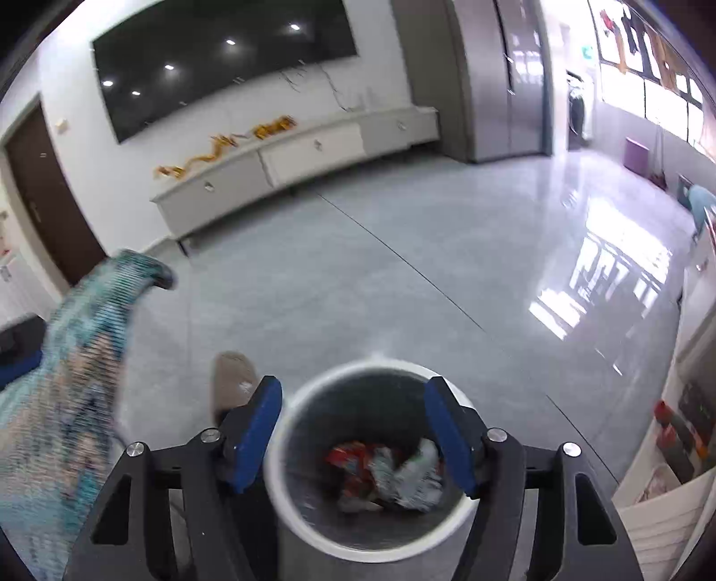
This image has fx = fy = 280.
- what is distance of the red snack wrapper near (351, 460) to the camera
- 37.9 centimeters
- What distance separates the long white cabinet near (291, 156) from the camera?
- 131.3 centimeters
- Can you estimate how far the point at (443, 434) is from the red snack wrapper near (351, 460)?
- 34.5 centimeters
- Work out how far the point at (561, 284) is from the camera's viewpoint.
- 71.9 centimeters
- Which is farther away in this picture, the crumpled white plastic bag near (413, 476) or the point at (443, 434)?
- the crumpled white plastic bag near (413, 476)
